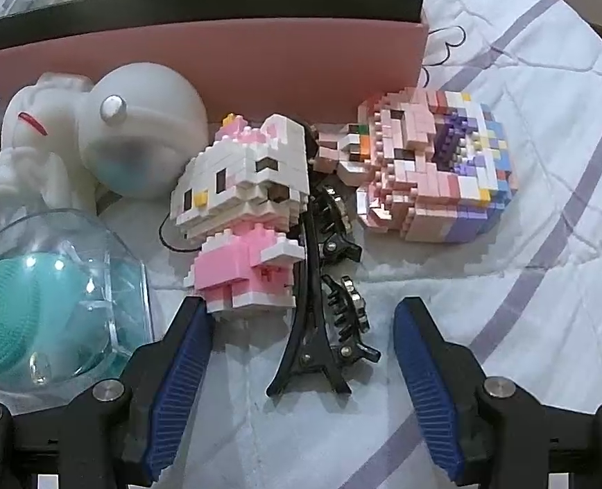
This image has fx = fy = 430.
Locate a black hair clip and estimate the distance from the camera (meters). Answer 'NOT_FOUND' if you can't see it.
Answer:
(x=319, y=315), 0.112 metres
Locate the pink box and estimate the distance from the camera (meters). Answer 'NOT_FOUND' if you can't see it.
Answer:
(x=169, y=57), 0.124 metres
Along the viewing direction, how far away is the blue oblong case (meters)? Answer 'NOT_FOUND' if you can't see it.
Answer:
NOT_FOUND
how far away is point (x=407, y=338) from the camera in this shot
Measure in meters.
Answer:
Approx. 0.105 metres.
